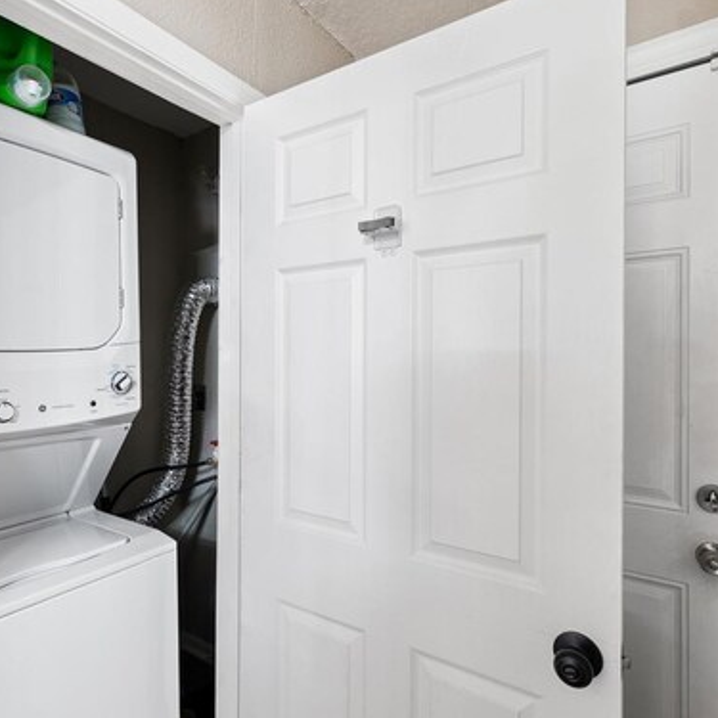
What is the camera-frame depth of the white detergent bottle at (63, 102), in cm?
131.5
